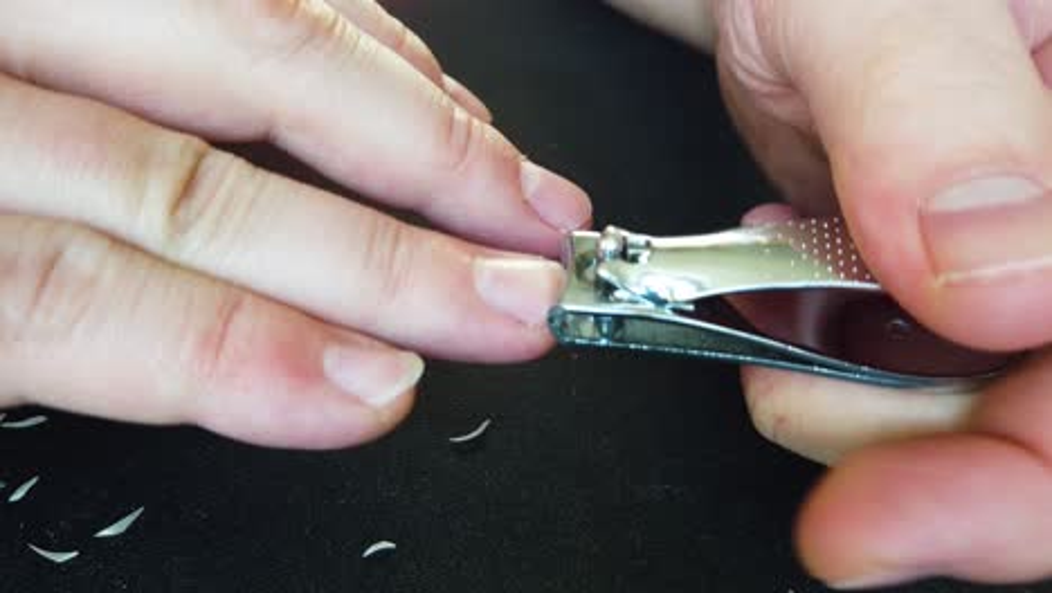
Estimate the camera's range to the metal nail clipper at x=756, y=304. In inches, please. Number only.
=> 8.8
What's the camera depth reading for the spot at pixel x=945, y=495? In inches, please. Number only.
=> 8.1
How far are the spot at pixel x=868, y=306 and the metal nail clipper at x=756, y=304 from each other? In inches, please. Number only.
=> 0.7
Length of the straight line joining the spot at pixel x=679, y=389 and the spot at pixel x=243, y=288? In inches, please. Number only.
=> 2.5
Say whether the spot at pixel x=868, y=306 is located less than 7 inches from the camera that shot this.
=> no
